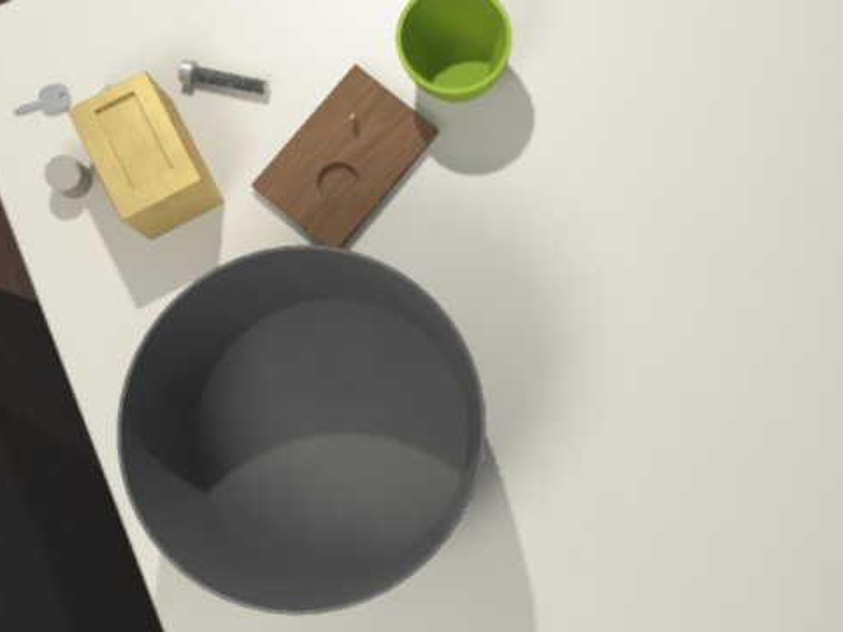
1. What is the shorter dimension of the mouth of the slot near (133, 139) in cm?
3.1
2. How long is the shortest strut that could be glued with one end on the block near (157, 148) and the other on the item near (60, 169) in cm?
1.7
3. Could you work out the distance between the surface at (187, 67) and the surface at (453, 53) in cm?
20.2
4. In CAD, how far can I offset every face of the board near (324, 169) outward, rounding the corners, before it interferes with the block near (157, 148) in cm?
2.4
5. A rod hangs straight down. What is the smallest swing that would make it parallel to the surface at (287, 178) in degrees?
90
